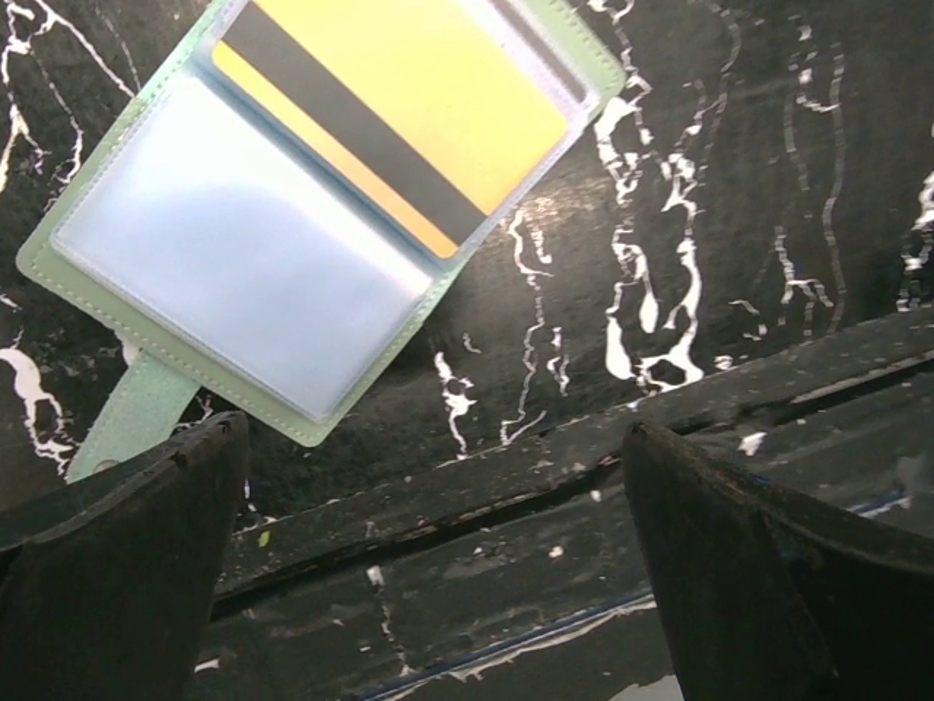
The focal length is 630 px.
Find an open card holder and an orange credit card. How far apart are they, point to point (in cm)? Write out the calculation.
Open card holder: pixel (250, 269), depth ≈ 18.4 cm
Orange credit card: pixel (426, 95), depth ≈ 17.6 cm
Gap across the image ≈ 7.0 cm
Depth gap = 18.4 - 17.6 = 0.8 cm
Distance = sqrt(gap across the image^2 + depth gap^2) = sqrt(7.0^2 + 0.8^2) = 7.0 cm
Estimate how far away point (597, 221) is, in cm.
21.8
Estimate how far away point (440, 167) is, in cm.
18.4
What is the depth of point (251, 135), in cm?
17.2
